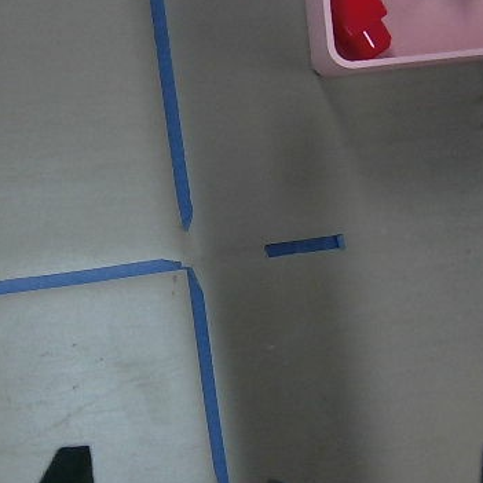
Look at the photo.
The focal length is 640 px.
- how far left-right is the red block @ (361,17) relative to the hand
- Right 68 mm.
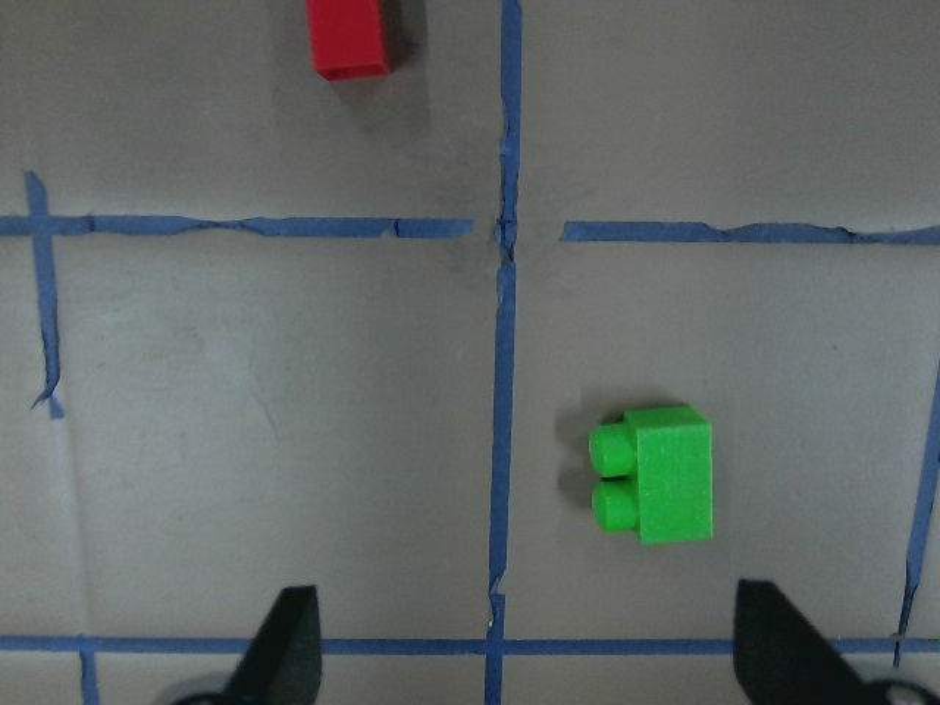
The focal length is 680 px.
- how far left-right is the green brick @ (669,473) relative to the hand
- Right 85 mm.
